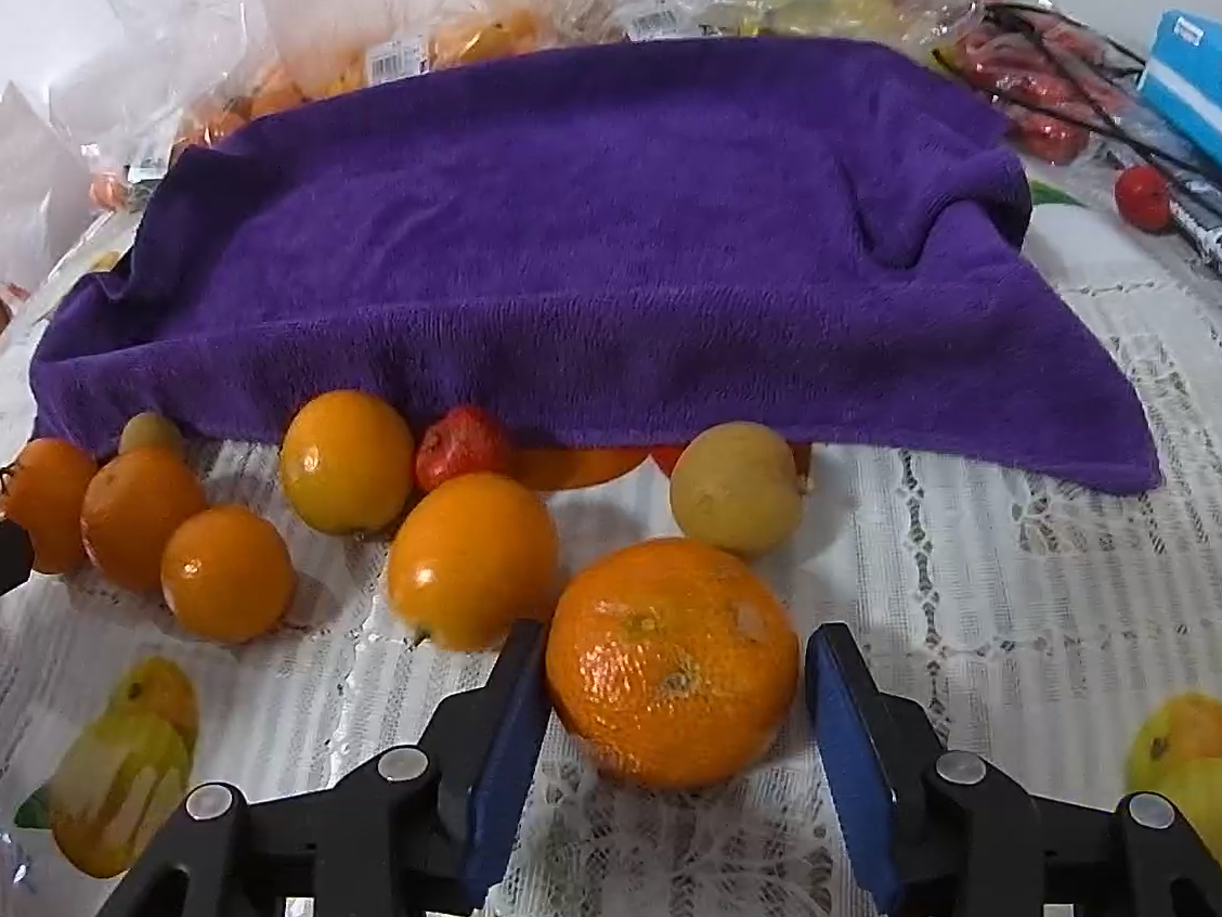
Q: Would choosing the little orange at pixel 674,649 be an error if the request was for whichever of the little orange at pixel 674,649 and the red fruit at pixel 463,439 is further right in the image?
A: no
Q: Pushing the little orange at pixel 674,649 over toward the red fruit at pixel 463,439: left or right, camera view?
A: left
